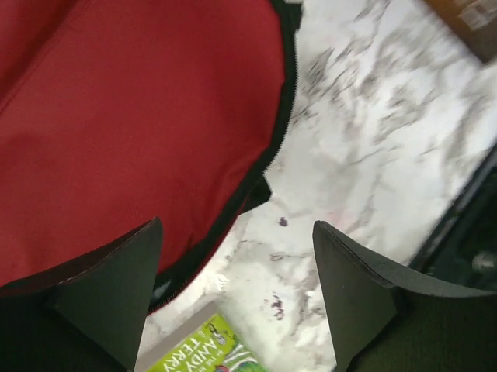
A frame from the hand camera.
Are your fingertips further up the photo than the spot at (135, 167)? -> no
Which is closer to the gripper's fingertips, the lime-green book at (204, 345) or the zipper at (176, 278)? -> the zipper
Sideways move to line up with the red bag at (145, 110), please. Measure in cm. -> 7.2 cm to the left
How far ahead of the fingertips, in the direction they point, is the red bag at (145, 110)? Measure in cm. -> 10.9 cm
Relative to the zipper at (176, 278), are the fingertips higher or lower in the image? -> higher
